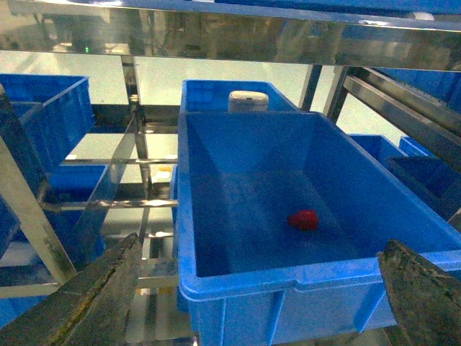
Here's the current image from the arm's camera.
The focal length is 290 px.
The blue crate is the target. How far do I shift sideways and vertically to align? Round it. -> The in-plane displacement between the gripper axis and the blue crate amounts to 0.01 m left and 0.16 m down.
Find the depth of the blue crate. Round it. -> The distance from the camera to the blue crate is 0.28 m.
